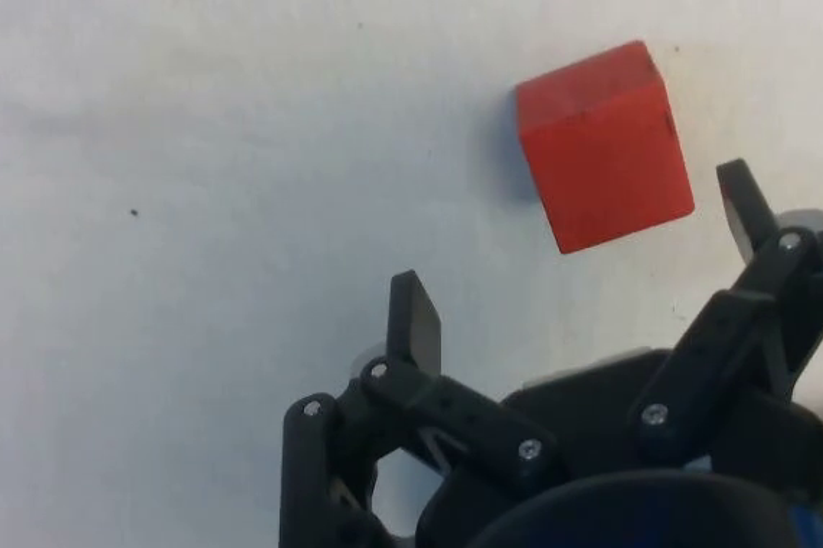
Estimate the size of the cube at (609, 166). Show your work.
Real size ~ 6.4 cm
Edge pixels: (576, 64), (631, 231)
Size in the image = sqrt((631 - 576)**2 + (231 - 64)**2) = 176 px
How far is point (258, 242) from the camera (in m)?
0.370
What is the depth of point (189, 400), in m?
0.419
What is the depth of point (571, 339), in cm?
39.1
